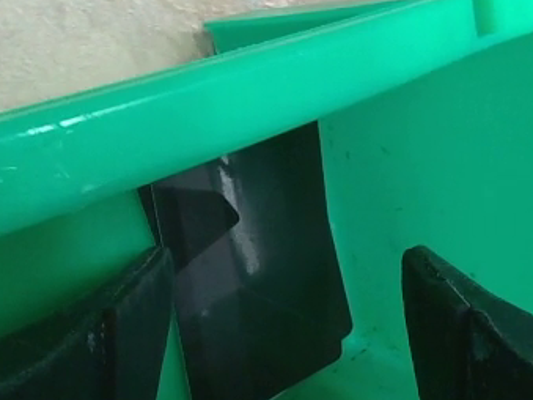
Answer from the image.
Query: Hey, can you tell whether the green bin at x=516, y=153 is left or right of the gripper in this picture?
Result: Right
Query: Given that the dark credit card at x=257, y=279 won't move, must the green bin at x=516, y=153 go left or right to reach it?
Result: Left
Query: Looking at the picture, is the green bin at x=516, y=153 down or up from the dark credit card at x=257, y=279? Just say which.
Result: Up
